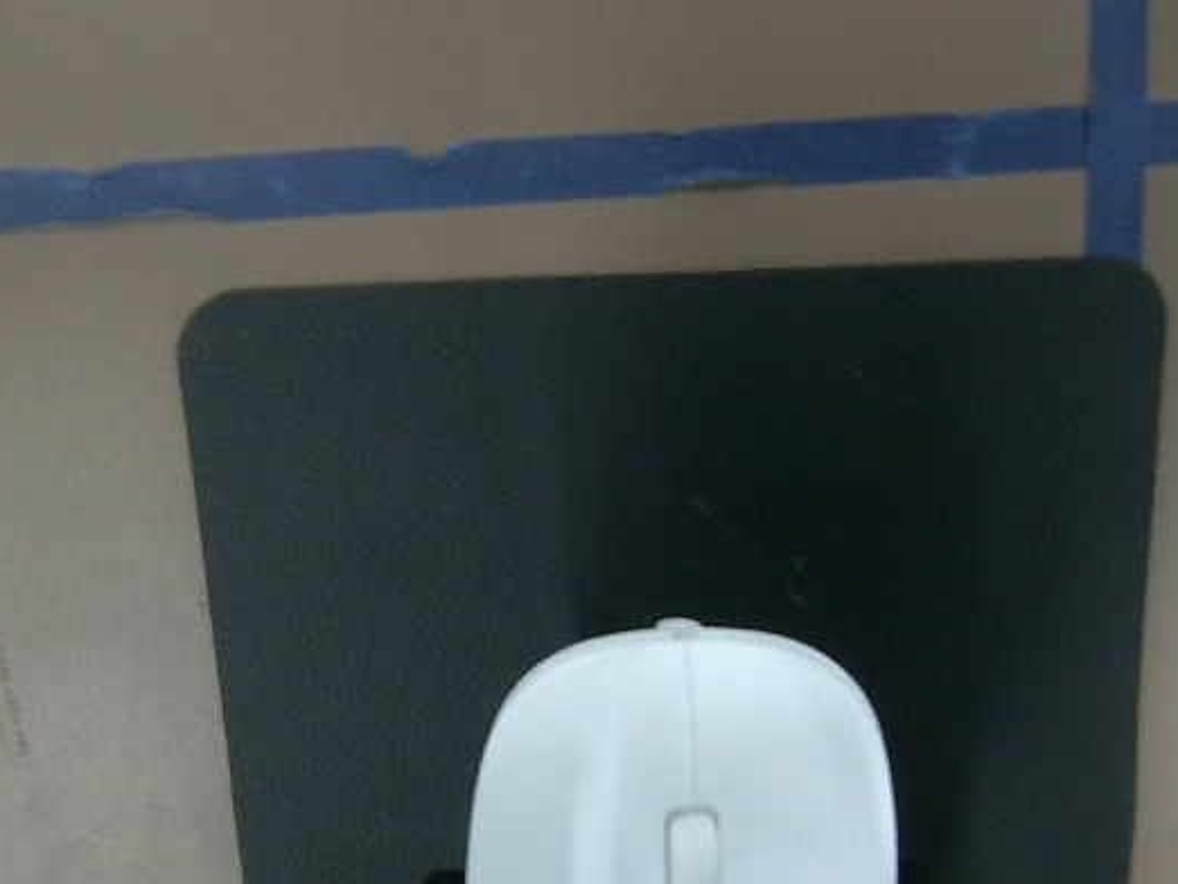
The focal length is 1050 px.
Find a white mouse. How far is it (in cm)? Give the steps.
Position in the image: (684, 855)
Edges: (470, 851), (894, 851)
Apparent size = 894 - 470 = 424 px
True size ≈ 5.9 cm
Distance = focal length · true size / apparent size = 1050 · 5.9 / 424 = 14.6 cm
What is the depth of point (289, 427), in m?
0.173
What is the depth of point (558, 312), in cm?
17.1
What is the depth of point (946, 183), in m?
0.171
